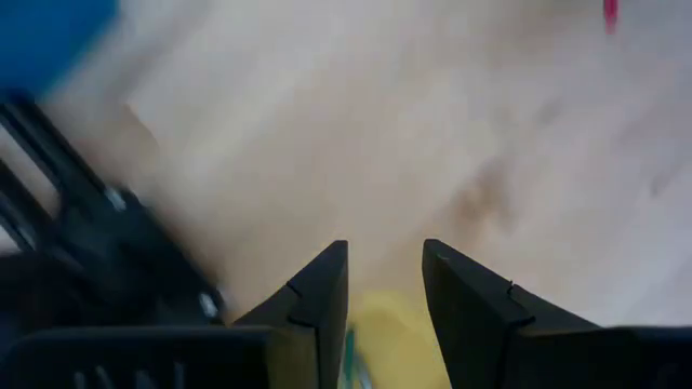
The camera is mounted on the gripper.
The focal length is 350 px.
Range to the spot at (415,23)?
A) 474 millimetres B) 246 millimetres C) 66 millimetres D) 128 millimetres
B
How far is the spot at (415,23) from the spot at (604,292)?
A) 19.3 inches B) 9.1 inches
B
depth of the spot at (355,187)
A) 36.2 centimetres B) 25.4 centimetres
B
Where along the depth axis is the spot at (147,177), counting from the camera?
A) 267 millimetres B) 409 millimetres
A
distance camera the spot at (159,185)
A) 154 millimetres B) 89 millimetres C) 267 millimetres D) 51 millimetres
C
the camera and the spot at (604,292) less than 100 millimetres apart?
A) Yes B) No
B
